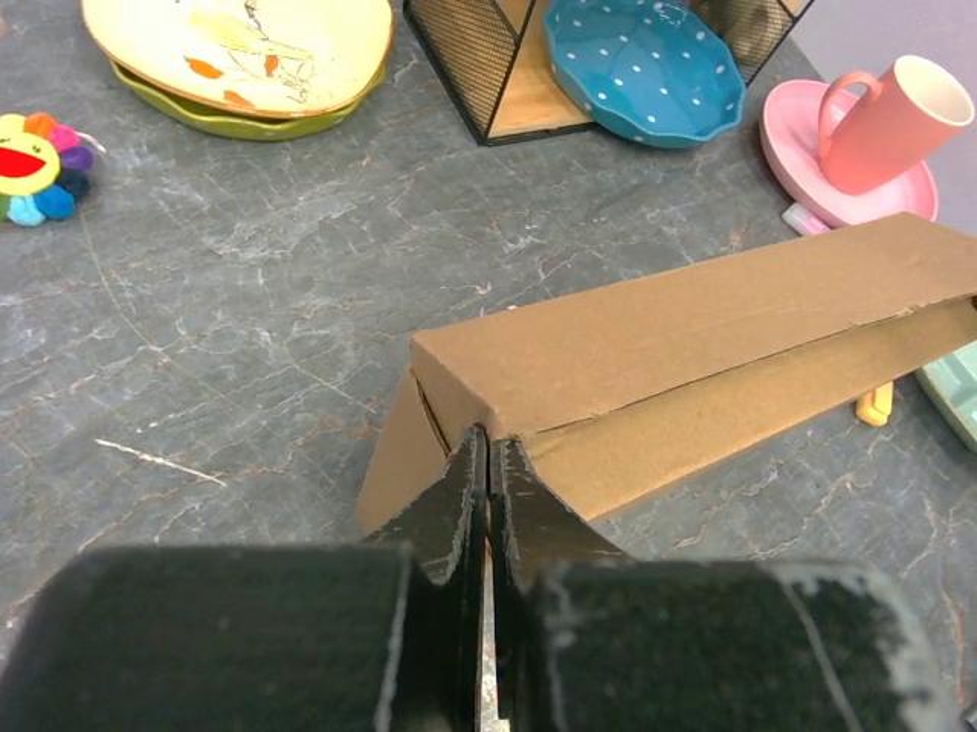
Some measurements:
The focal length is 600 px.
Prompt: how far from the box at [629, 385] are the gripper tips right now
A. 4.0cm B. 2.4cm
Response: A.

